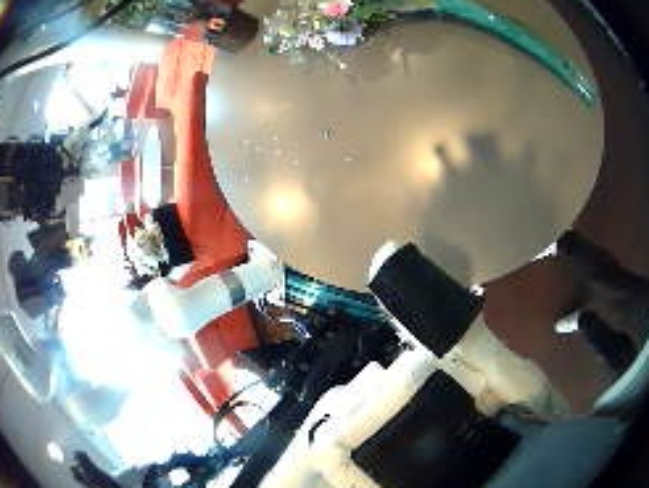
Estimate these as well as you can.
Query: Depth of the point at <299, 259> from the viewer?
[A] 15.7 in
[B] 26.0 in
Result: A
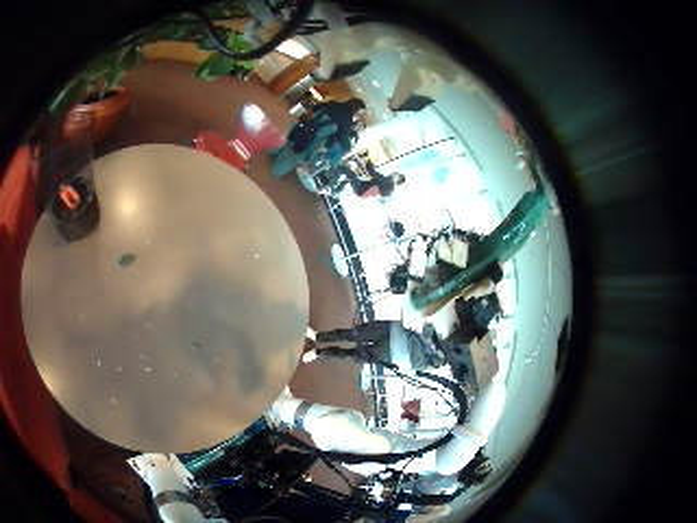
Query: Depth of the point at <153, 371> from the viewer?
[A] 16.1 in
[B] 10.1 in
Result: B
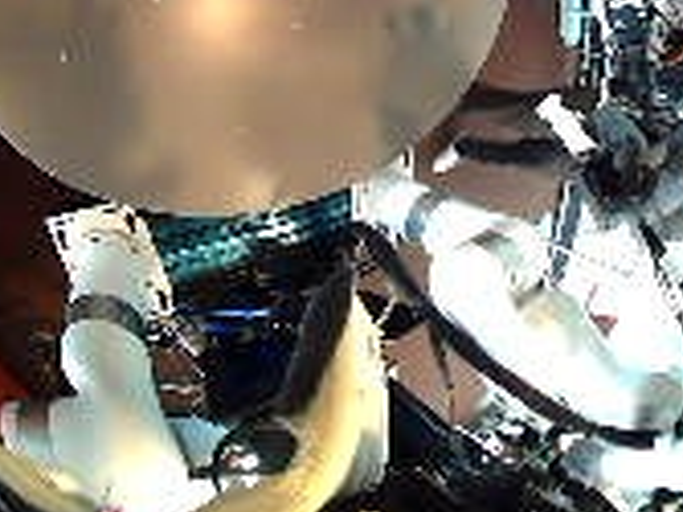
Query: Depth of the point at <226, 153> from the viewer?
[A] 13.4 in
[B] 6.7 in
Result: A
